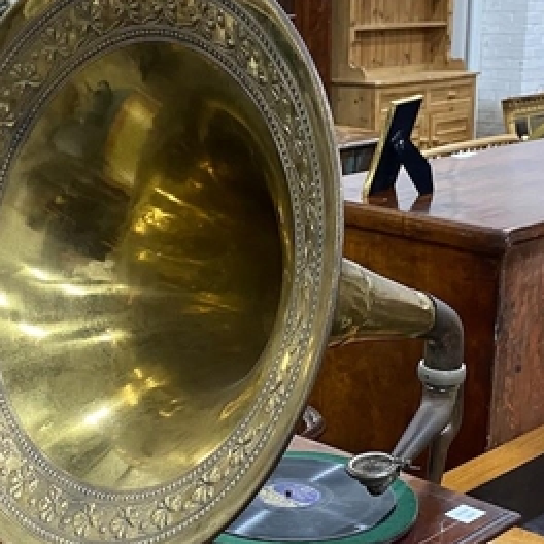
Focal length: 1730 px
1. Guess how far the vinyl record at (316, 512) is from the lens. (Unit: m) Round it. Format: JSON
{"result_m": 1.9}
